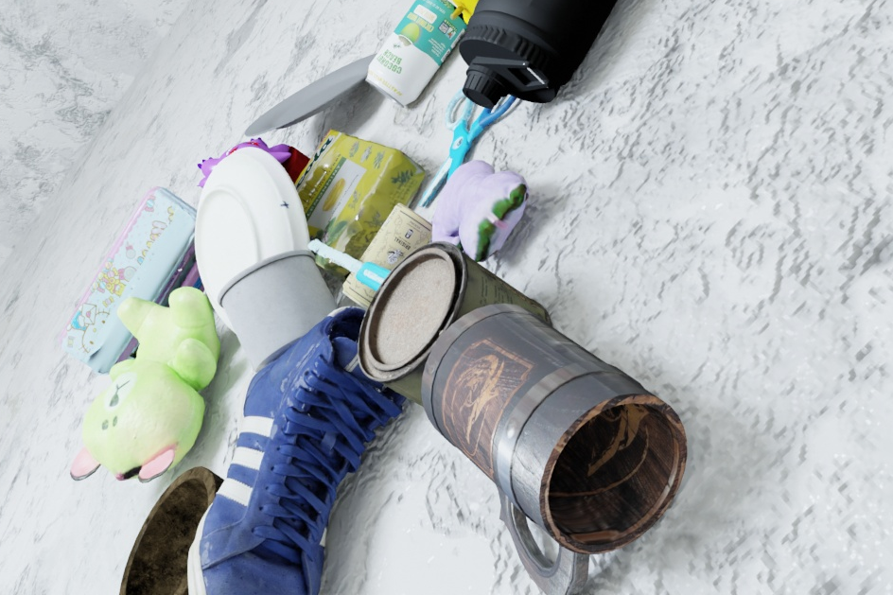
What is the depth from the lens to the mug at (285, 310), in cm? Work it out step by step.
Opposite edges: (230, 329), (322, 275)
True span across the view ~ 8.5 cm
Apparent span = sqrt((322 - 230)**2 + (329 - 275)**2) = 107 px
Focal length ~ 870 px
Distance = focal length * true span / apparent span = 870 * 8.5 / 107 = 69.1 cm
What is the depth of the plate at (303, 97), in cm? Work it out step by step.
Opposite edges: (244, 134), (373, 57)
True span across the view ~ 16.4 cm
Apparent span = sqrt((373 - 244)**2 + (134 - 57)**2) = 150 px
Distance = focal length * true span / apparent span = 870 * 16.4 / 150 = 95.1 cm
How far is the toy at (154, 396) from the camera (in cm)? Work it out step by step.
Opposite edges: (180, 287), (127, 479)
True span across the view ~ 19.0 cm
Apparent span = sqrt((180 - 127)**2 + (479 - 287)**2) = 199 px
Distance = focal length * true span / apparent span = 870 * 19.0 / 199 = 83.1 cm
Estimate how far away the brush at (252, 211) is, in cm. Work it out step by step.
Opposite edges: (195, 242), (297, 190)
True span across the view ~ 12.1 cm
Apparent span = sqrt((297 - 195)**2 + (242 - 190)**2) = 114 px
Distance = focal length * true span / apparent span = 870 * 12.1 / 114 = 92.3 cm
